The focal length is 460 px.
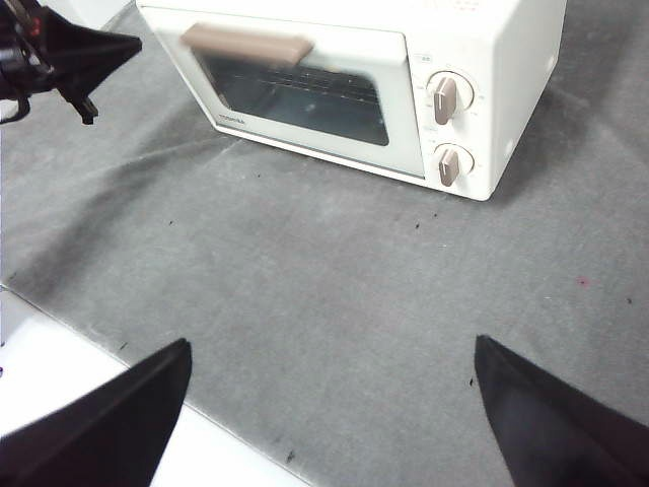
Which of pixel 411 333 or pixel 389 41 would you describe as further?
pixel 411 333

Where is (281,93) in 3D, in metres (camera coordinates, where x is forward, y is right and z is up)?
(0.484, -0.054, 0.157)

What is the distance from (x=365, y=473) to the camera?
14.29 inches

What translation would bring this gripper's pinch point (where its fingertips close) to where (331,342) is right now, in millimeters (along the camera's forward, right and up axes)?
(306, -3, -65)

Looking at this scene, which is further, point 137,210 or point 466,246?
point 137,210

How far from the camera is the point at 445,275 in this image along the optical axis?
43.9cm

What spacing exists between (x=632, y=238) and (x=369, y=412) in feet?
0.921

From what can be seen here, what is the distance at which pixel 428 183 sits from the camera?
463mm

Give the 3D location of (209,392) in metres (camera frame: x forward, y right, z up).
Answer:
(0.433, -0.116, -0.142)

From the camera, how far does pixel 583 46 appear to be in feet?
1.827

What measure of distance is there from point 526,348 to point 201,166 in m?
0.449

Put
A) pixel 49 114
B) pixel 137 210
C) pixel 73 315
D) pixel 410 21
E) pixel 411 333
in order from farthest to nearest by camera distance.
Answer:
pixel 49 114
pixel 137 210
pixel 73 315
pixel 411 333
pixel 410 21

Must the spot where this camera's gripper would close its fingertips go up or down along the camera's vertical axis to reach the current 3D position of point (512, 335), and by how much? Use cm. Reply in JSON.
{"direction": "down", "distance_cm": 5.0}

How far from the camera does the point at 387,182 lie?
1.701 feet

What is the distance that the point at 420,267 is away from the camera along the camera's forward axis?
450mm

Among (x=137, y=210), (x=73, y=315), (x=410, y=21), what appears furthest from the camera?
(x=137, y=210)

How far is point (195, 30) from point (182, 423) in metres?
0.363

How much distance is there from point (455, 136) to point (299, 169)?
9.06 inches

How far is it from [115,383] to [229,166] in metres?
0.526

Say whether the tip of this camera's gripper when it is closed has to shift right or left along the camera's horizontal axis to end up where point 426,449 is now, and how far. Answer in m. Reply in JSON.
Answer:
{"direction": "right", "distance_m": 0.073}

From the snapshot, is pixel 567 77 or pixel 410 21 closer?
pixel 410 21

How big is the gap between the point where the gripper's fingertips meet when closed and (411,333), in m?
0.305

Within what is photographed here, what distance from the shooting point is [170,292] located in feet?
1.671

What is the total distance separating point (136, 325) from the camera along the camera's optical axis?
49.6 centimetres

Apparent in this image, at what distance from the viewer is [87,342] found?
50.0cm

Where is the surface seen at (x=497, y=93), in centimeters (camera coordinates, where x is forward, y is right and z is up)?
(34.0, 12.2, 11.0)

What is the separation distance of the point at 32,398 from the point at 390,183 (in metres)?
0.444
